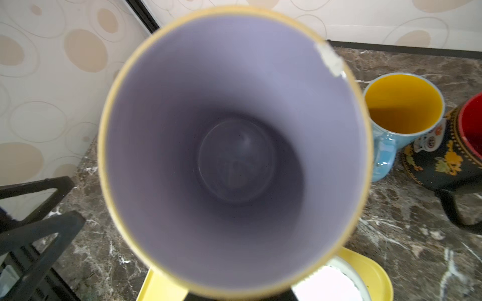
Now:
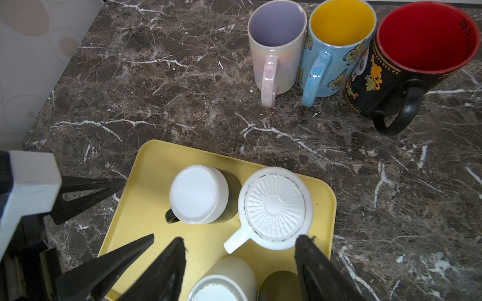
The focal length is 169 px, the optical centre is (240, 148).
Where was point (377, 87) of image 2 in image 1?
[452, 173]
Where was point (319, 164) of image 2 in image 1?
[370, 238]
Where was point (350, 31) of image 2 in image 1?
[417, 102]
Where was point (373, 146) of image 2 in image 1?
[438, 226]
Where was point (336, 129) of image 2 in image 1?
[391, 199]
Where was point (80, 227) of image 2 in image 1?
[123, 261]
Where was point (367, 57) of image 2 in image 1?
[440, 138]
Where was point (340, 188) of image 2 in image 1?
[396, 271]
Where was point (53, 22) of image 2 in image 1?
[110, 58]
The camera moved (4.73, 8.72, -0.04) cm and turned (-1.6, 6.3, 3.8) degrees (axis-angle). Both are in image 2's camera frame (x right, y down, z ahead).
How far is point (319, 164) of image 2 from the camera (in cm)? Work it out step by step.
In image 1: (370, 238)
Lens distortion: small, but non-square pixels can throw off triangulation
Depth by eye ≈ 29.3 cm
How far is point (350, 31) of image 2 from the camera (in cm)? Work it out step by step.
In image 1: (417, 102)
Lens distortion: small, but non-square pixels can throw off triangulation
Depth by eye ≈ 26.2 cm
